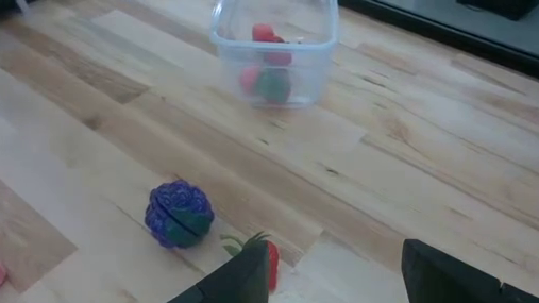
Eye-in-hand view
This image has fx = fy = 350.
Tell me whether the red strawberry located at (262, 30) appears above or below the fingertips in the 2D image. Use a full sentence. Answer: The red strawberry located at (262, 30) appears above the fingertips in the 2D image.
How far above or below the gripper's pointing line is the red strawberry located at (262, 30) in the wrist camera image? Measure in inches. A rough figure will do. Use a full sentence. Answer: The gripper-frame vertical offset from the gripper line to the red strawberry located at (262, 30) comes out to 4 inches up.
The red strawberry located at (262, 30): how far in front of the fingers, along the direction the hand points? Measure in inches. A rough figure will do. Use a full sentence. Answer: To be level with the red strawberry located at (262, 30), the gripper must still advance 15 inches.
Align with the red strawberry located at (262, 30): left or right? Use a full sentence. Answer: Relative to my fingers, the red strawberry located at (262, 30) is on my left.
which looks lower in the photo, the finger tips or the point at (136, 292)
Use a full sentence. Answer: In the photo, the point at (136, 292) appears lower than the finger tips.
